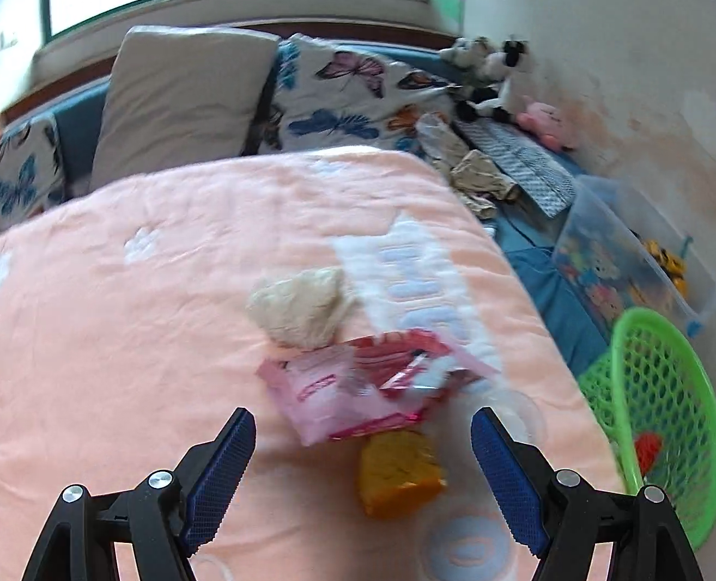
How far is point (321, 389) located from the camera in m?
0.159

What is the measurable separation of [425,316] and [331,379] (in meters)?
0.107

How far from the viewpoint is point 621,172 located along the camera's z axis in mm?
728

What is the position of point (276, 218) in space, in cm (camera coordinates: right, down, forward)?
(-7.4, -6.7, 29.8)

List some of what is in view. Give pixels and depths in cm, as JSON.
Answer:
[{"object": "orange wrapper", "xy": [398, 471], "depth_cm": 14.6}, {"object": "crumpled beige tissue", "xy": [299, 305], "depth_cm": 18.2}, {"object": "butterfly cushion", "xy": [340, 101], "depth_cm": 87.7}, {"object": "peach blanket", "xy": [117, 308], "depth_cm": 21.6}]

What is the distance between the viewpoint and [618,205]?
29.00 inches

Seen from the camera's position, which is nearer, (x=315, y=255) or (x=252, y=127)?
(x=315, y=255)

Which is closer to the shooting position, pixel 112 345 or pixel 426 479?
pixel 426 479

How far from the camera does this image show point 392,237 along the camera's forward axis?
0.300m

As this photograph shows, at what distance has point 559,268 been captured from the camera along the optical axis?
0.760 metres

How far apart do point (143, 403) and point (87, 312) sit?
109 millimetres

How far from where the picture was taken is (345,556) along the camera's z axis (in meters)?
0.133

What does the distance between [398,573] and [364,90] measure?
1.064m

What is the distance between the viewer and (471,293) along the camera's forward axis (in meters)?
0.264

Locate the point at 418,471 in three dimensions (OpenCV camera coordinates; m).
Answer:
(0.030, 0.089, 0.147)

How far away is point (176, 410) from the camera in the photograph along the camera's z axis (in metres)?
0.174

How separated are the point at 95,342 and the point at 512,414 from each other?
1.005ft

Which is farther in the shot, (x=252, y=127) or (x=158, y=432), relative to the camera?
(x=252, y=127)
